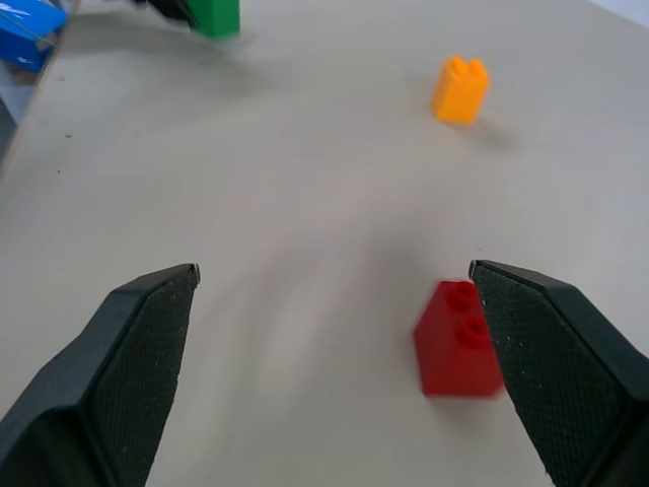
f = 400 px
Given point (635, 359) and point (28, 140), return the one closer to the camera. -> point (635, 359)
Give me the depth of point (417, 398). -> around 167 mm
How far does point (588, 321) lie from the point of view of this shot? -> around 67 mm
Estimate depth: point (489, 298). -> around 96 mm
